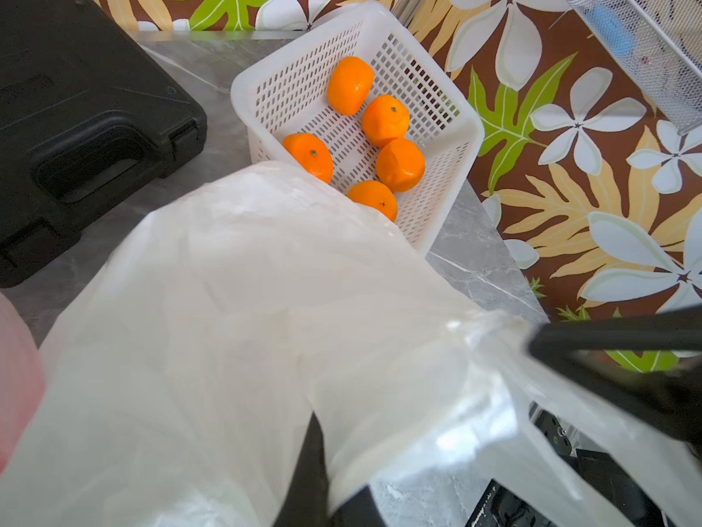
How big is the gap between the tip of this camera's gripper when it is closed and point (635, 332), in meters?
0.103

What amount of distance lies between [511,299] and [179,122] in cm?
58.8

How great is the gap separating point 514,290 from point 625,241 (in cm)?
18.1

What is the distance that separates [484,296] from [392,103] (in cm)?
34.1

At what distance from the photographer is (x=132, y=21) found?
36.1 centimetres

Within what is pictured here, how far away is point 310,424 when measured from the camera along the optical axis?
8.5cm

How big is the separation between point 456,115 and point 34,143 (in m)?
0.535

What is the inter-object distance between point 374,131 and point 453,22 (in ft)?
1.079

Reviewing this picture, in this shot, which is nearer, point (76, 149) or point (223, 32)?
point (76, 149)

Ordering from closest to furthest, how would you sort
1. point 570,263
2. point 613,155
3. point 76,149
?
point 76,149 → point 613,155 → point 570,263

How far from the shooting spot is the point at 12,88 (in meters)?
0.214

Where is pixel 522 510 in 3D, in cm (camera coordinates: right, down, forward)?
(22.9, 31.2, 42.3)

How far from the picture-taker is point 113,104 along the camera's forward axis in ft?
0.824

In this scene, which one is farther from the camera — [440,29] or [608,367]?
[440,29]

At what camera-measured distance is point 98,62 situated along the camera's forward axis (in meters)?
0.255

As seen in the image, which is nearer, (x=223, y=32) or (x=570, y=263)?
(x=223, y=32)

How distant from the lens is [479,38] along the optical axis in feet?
1.904

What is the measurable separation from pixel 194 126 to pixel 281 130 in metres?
0.142

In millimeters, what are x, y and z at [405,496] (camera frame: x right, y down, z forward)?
(62, 259, 359)

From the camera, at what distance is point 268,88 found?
13.31 inches

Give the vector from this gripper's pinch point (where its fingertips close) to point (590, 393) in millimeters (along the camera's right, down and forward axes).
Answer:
(98, -4, 25)

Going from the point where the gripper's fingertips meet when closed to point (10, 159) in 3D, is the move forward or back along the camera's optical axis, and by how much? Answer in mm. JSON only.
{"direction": "forward", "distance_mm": 106}

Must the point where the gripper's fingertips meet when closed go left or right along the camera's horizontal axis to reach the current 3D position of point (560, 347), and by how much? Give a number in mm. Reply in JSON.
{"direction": "right", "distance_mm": 82}

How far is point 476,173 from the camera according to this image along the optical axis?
680 millimetres

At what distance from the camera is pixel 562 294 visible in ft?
2.118

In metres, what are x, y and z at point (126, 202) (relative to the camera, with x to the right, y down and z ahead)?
(-0.238, -0.060, 0.290)

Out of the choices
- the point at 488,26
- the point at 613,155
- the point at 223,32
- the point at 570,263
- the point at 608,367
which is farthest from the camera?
the point at 570,263
